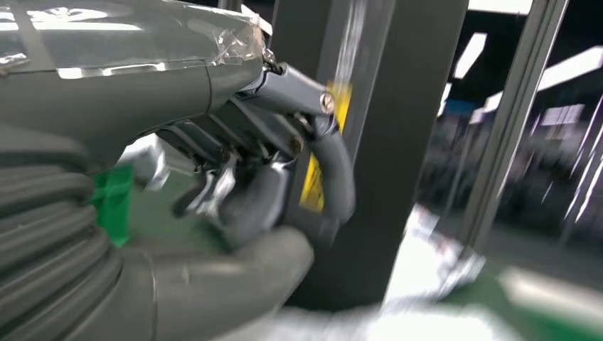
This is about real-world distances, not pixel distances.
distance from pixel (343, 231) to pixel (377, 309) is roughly 70 mm
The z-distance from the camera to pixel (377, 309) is 252 mm.
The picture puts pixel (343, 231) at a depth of 257 mm.
